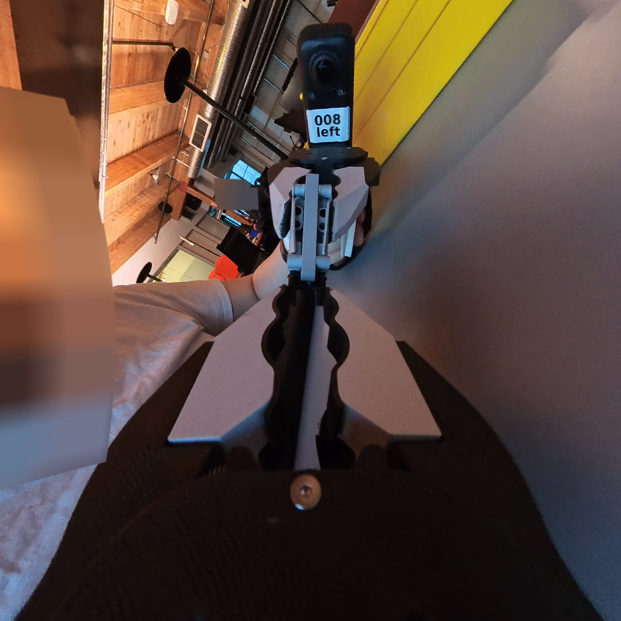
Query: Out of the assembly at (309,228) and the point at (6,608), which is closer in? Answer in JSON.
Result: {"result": "assembly at (309,228)"}
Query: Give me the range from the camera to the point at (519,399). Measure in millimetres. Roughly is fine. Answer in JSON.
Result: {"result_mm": 98}
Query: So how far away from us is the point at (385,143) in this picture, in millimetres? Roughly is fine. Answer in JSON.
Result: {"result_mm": 336}
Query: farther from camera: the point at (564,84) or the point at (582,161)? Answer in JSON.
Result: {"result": "point at (564,84)"}
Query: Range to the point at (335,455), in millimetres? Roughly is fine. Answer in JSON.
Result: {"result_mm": 172}
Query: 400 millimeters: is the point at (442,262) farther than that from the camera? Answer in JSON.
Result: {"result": false}
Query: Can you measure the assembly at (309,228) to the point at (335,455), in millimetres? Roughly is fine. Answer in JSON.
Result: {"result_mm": 145}
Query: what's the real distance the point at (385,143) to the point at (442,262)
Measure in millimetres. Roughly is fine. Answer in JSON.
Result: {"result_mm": 250}
